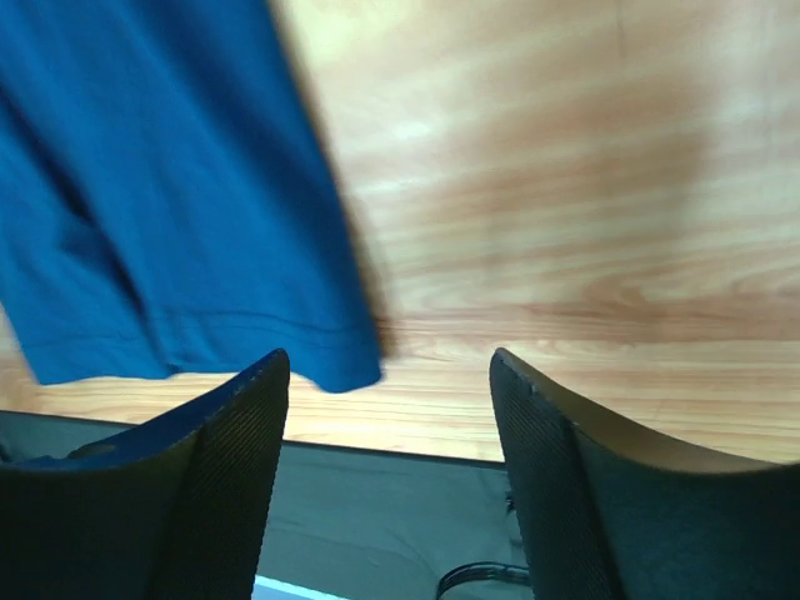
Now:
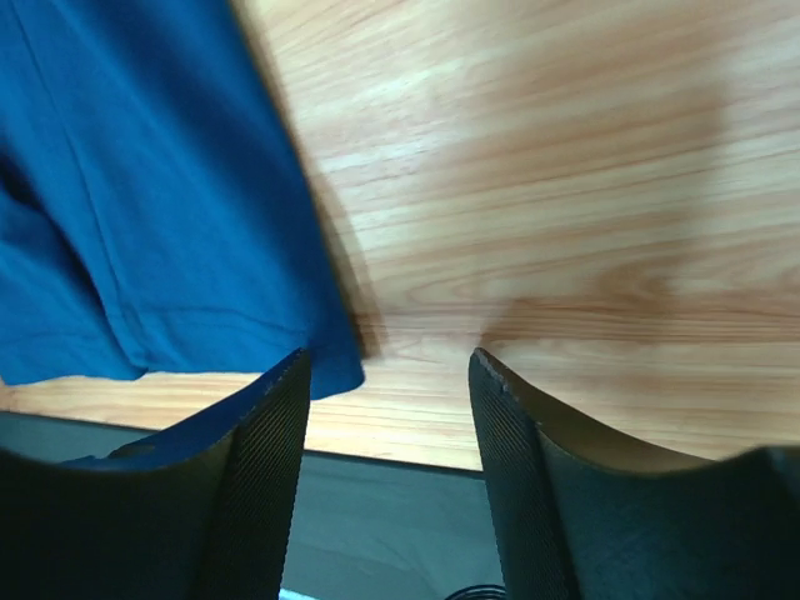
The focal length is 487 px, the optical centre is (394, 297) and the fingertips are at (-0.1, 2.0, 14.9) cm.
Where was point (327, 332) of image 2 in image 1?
[352, 333]
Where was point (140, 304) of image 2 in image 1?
[180, 308]
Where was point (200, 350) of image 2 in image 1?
[233, 350]
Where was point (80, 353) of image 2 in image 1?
[115, 354]
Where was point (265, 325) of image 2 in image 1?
[300, 326]
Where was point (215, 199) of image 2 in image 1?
[263, 215]
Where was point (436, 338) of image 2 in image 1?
[448, 339]
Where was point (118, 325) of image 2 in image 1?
[160, 327]
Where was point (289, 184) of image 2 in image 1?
[324, 202]
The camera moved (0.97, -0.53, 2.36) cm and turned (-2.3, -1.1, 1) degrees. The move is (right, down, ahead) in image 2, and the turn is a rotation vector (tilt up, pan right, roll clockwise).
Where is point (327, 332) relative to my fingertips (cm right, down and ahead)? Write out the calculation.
Match in image 1: (352, 333)
Lens distortion: small
With the camera's turn undone = (352, 333) rotated by (2.3, 1.1, -1) degrees = (362, 314)
Disparity in x = 362 − 327 = 35 px
Pixels from centre = 362 − 394 = -32 px
Depth = (focal length × move right − pixels from centre × move ahead) / disparity = (487 × 0.97 − (-32) × 2.36) / 35 = (472.39 − (-75.52)) / 35 = 547.91 / 35 = 15.7 cm
Right of the camera = (x − centre x) × depth / focal length = (327 − 394) × 15.7 / 487 = -2.2 cm
Down from the camera = (y − centre y) × depth / focal length = (332 − 297) × 15.7 / 487 = 1.1 cm
From the fingertips = (right, down, depth) − fingertips = (-2.2, 1.1, 15.7) − (-0.1, 2.0, 14.9) = (-2.1, -0.9, 0.8) cm
Between the fingers? maybe
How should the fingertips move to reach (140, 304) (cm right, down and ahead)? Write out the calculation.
Match in image 1: (180, 308)
Lens distortion: small
With the camera's turn undone = (180, 308) rotated by (2.3, 1.1, -1) degrees = (191, 292)
Disparity in x = 191 − 140 = 51 px
Pixels from centre = 191 − 394 = -203 px
Depth = (focal length × move right − pixels from centre × move ahead) / disparity = (487 × 0.97 − (-203) × 2.36) / 51 = (472.39 − (-479.08)) / 51 = 951.47 / 51 = 18.7 cm
Right of the camera = (x − centre x) × depth / focal length = (140 − 394) × 18.7 / 487 = -9.8 cm
Down from the camera = (y − centre y) × depth / focal length = (304 − 297) × 18.7 / 487 = 0.3 cm
From the fingertips = (right, down, depth) − fingertips = (-9.8, 0.3, 18.7) − (-0.1, 2.0, 14.9) = (-9.7, -1.7, 3.8) cm
Between the fingers? no
